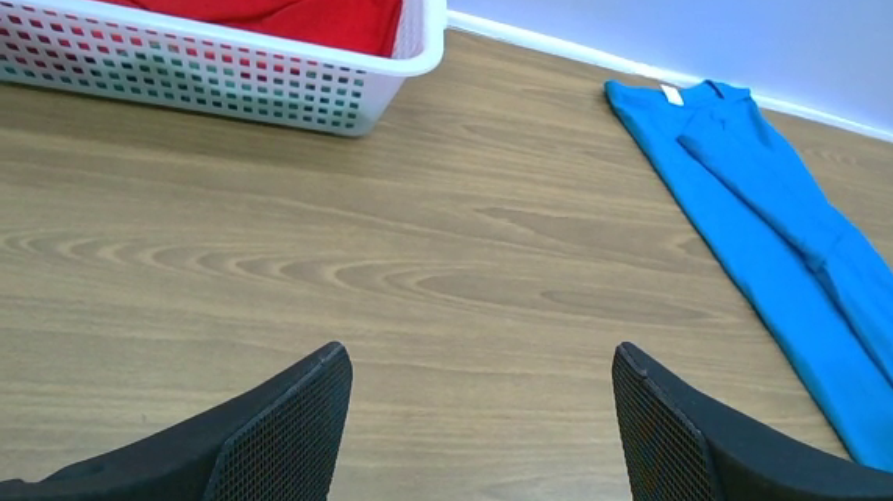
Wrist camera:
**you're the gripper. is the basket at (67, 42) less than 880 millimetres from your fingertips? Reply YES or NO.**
YES

